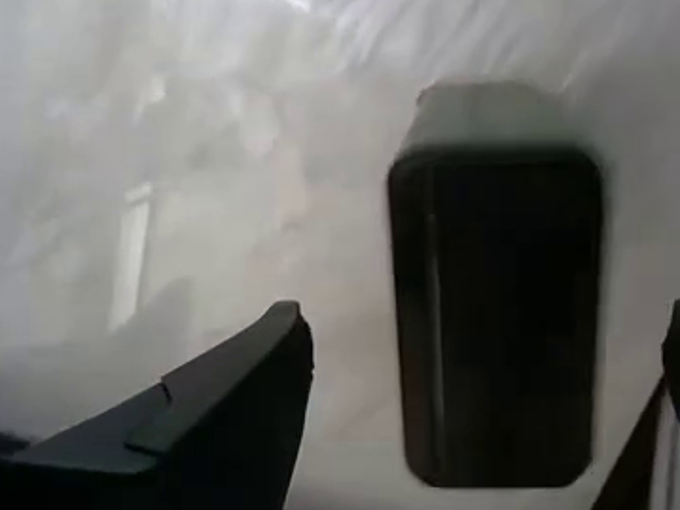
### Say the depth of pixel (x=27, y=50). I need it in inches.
7.5

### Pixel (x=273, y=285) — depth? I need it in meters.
0.224

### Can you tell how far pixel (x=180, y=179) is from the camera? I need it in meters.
0.208

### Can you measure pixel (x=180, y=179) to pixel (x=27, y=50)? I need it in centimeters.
5.6

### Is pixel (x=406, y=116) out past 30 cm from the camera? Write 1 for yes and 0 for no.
0

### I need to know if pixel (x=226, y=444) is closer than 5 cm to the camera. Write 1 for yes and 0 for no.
0

